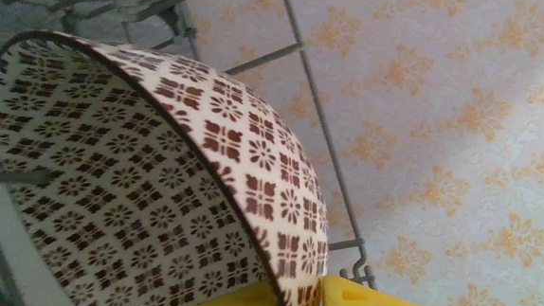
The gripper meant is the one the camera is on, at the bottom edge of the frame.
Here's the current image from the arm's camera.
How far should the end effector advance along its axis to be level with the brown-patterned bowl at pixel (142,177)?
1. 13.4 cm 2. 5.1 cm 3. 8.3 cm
2
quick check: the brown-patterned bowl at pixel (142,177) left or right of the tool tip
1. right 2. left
2
